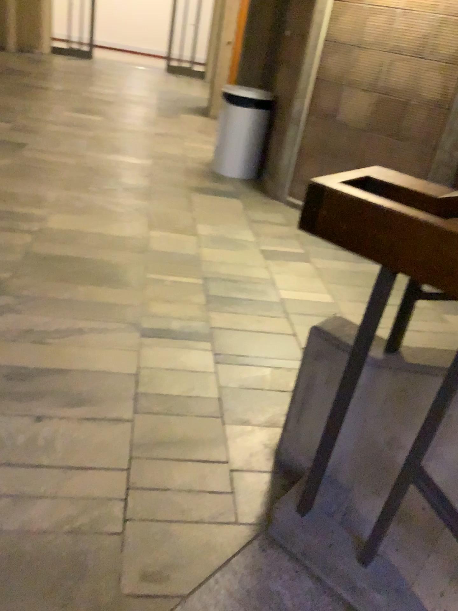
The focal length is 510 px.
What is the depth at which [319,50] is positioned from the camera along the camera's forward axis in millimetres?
3621

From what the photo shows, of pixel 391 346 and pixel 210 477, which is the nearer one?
pixel 391 346

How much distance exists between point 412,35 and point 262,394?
103 inches

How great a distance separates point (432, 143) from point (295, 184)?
1078 millimetres

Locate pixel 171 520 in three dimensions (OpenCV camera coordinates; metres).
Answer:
(-0.15, 0.59, 1.37)

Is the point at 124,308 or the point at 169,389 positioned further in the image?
the point at 124,308

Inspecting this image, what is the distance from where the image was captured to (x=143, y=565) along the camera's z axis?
1243 mm

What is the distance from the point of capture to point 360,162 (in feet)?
12.1

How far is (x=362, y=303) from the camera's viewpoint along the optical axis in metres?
2.76

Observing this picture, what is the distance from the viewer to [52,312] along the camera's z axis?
7.11 ft

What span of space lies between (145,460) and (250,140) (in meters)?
3.52

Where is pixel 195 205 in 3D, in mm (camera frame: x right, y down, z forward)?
(-241, -692, 3777)

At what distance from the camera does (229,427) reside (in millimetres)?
1744

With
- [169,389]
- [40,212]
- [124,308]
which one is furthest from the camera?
[40,212]

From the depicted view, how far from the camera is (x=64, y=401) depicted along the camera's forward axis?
1.71m

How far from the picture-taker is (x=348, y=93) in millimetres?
3586

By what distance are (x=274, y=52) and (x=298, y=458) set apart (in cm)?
421

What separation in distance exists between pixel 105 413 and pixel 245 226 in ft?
7.04

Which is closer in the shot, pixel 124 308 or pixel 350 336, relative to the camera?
pixel 350 336

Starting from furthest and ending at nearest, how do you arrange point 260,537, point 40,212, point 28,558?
point 40,212 → point 260,537 → point 28,558

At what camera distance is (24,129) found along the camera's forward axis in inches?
191

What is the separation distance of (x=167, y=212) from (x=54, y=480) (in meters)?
2.38

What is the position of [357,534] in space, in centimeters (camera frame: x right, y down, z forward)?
(34, 63, 136)
